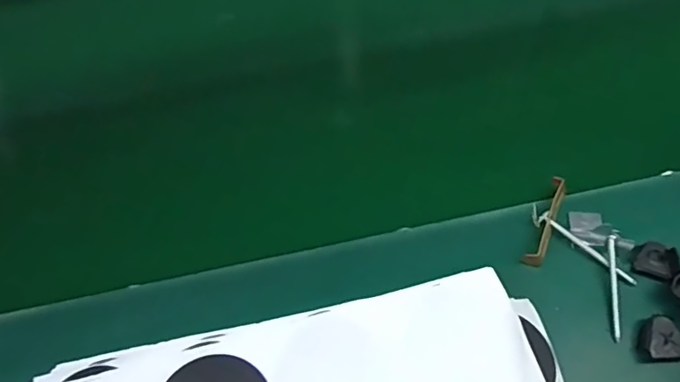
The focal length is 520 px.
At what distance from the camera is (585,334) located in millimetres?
463

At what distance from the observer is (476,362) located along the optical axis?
40.4 cm

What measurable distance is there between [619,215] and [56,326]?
22.32 inches

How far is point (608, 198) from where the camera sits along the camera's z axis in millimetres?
521

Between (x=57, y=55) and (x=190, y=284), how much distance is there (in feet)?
1.972

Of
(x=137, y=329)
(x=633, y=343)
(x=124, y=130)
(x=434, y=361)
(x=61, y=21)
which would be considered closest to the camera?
(x=434, y=361)

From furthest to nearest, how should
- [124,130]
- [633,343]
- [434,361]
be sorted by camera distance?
[124,130], [633,343], [434,361]

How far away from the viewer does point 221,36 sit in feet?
2.275

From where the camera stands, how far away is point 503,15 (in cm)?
94.2

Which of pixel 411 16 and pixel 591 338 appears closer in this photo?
pixel 591 338

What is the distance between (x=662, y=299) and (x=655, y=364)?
0.202 ft

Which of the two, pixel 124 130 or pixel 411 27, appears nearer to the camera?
pixel 124 130

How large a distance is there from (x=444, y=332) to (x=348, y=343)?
78mm

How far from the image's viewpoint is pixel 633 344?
0.456 m

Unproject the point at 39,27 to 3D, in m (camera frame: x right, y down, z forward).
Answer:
(-0.503, -0.274, 0.865)

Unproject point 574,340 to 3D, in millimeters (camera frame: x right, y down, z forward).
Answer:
(209, 134, 461)

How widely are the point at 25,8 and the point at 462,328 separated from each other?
0.862 meters

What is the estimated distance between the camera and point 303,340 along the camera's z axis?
0.414 meters

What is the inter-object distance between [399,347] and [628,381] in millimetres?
204

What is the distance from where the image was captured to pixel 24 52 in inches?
34.34

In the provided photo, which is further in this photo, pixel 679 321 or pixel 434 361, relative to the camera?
pixel 679 321

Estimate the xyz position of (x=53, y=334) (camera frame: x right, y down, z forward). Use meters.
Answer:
(-0.281, 0.140, 0.506)

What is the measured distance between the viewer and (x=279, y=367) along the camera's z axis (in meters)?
0.405
